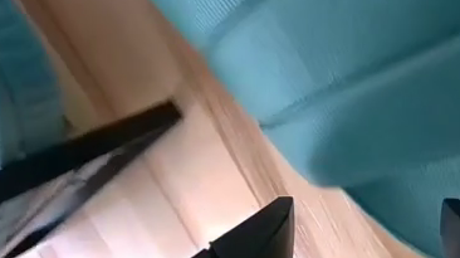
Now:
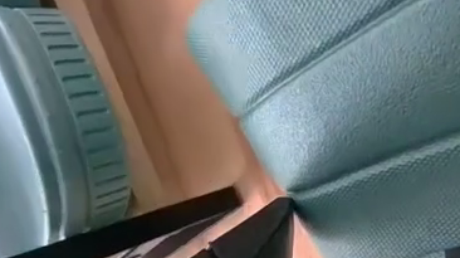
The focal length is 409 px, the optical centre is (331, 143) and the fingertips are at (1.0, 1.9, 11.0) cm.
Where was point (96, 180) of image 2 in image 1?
[24, 101]
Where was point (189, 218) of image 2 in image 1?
[129, 134]
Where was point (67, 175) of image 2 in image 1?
out of view
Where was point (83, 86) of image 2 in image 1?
out of view
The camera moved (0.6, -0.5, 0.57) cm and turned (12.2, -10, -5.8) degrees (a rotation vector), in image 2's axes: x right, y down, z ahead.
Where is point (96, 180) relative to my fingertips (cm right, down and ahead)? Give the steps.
Same point in image 1: (24, 101)
Lens distortion: small
With the camera's turn undone = (24, 101) rotated by (-12.2, 10, 5.8) degrees = (126, 164)
Shift in x = 126 - 96 = 30 px
Pixels from centre = 126 - 331 = -205 px
Depth = (focal length * move right - pixels from centre * move ahead) / shift = (409 * 0.6 - (-205) * 0.57) / 30 = (245.4 - (-116.85)) / 30 = 362.25 / 30 = 12.1 cm
Right of the camera = (x - centre x) * depth / focal length = (96 - 331) * 12.1 / 409 = -7.0 cm
Down from the camera = (y - centre y) * depth / focal length = (180 - 143) * 12.1 / 409 = 1.1 cm
Offset = (right, down, depth) - fingertips = (-7.0, 1.1, 12.1) - (1.0, 1.9, 11.0) = (-8.0, -0.8, 1.1) cm
Would the fingertips close on that exact spot? no
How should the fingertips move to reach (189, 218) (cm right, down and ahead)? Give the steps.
Same point in image 1: (129, 134)
Lens distortion: small
With the camera's turn undone = (129, 134) rotated by (-12.2, 10, 5.8) degrees = (207, 204)
Shift in x = 207 - 189 = 18 px
Pixels from centre = 207 - 331 = -124 px
Depth = (focal length * move right - pixels from centre * move ahead) / shift = (409 * 0.6 - (-124) * 0.57) / 18 = (245.4 - (-70.68)) / 18 = 316.08 / 18 = 17.6 cm
Right of the camera = (x - centre x) * depth / focal length = (189 - 331) * 17.6 / 409 = -6.1 cm
Down from the camera = (y - centre y) * depth / focal length = (218 - 143) * 17.6 / 409 = 3.2 cm
Offset = (right, down, depth) - fingertips = (-6.1, 3.2, 17.6) - (1.0, 1.9, 11.0) = (-7.1, 1.3, 6.6) cm
Would the fingertips close on that exact spot? no
